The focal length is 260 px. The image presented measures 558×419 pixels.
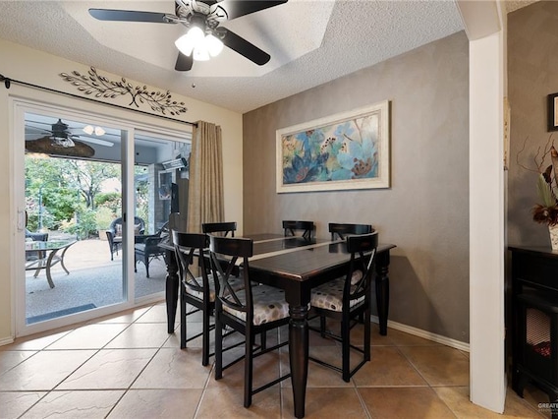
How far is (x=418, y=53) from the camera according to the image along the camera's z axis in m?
2.28

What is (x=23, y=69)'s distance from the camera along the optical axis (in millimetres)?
2284

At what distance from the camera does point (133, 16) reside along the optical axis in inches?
63.9

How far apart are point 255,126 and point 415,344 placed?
129 inches

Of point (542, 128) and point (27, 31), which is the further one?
point (27, 31)

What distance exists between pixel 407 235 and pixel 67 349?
3050mm

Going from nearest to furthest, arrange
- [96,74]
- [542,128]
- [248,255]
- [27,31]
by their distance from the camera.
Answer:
[248,255] → [542,128] → [27,31] → [96,74]

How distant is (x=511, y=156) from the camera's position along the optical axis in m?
1.88

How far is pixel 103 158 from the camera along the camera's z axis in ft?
10.1

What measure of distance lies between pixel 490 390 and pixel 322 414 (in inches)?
37.0

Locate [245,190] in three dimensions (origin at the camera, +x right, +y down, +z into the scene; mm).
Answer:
(-530, -300, 4034)

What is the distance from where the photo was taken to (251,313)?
1457 millimetres

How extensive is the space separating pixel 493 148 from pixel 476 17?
671 millimetres

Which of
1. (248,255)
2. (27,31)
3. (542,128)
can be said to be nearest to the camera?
(248,255)

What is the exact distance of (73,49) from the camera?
235 cm

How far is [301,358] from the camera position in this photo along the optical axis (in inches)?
53.6

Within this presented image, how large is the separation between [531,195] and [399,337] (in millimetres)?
1507

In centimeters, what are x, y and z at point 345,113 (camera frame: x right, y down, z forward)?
(72, -103, 276)

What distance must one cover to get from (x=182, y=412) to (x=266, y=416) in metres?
0.47

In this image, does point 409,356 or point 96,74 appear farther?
point 96,74

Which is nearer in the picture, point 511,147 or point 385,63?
point 511,147

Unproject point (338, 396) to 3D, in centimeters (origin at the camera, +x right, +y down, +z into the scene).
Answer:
(36, 113, 155)

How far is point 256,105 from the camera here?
3.69 meters
